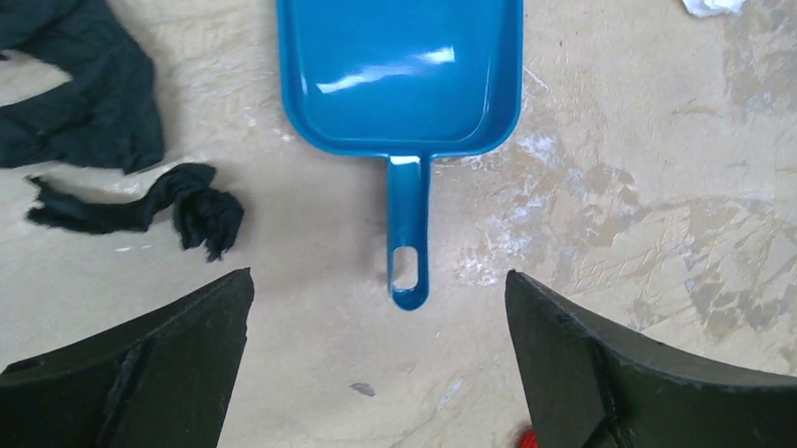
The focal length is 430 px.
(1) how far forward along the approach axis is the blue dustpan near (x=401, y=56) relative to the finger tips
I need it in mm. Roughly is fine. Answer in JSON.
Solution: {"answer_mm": 123}
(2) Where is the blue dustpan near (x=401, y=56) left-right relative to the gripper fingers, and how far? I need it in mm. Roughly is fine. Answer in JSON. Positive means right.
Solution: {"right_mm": 8}
